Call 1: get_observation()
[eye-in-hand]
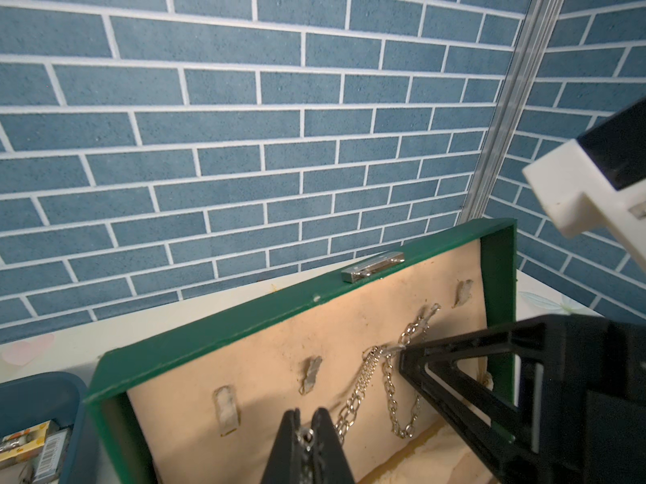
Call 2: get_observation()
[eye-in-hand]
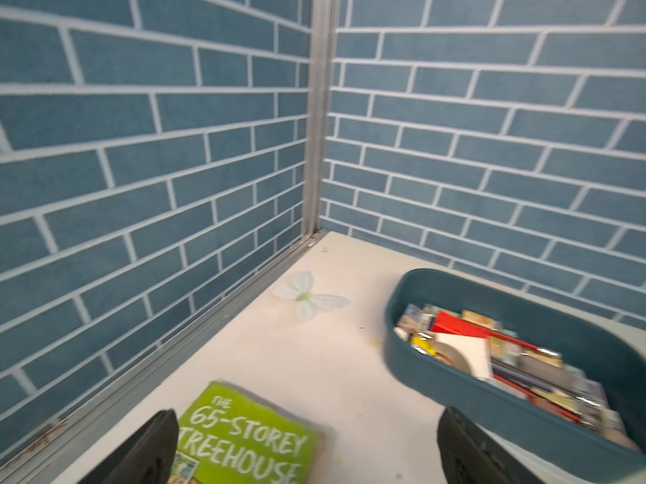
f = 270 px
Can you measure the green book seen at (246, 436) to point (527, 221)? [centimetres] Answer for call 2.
Around 49 cm.
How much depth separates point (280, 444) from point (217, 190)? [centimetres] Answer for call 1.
Depth difference is 31 cm.
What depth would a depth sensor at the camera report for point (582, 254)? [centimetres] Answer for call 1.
Depth: 50 cm.
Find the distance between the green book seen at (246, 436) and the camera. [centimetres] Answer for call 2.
Approximately 23 cm.
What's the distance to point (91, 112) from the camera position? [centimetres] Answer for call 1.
About 29 cm from the camera.
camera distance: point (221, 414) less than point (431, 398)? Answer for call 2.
Yes.
